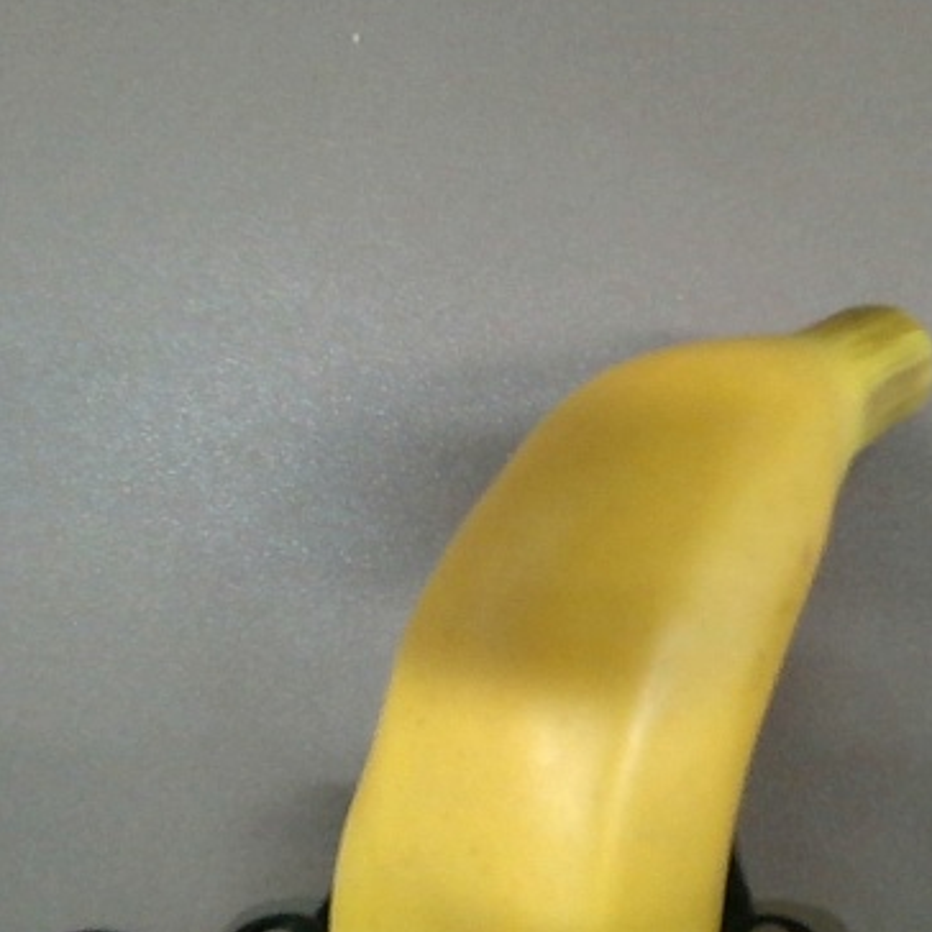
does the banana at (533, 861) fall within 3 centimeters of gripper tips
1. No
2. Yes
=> 1
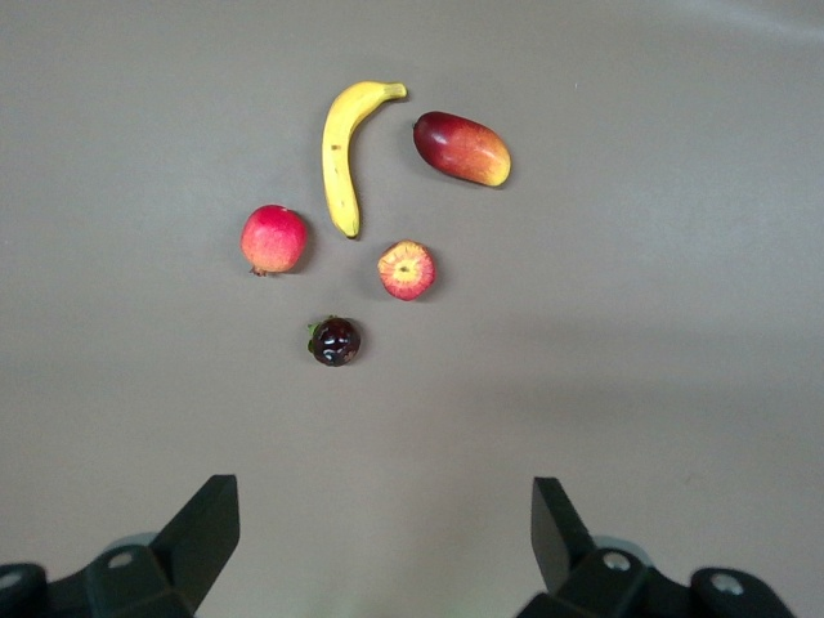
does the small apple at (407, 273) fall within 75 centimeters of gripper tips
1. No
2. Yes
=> 2
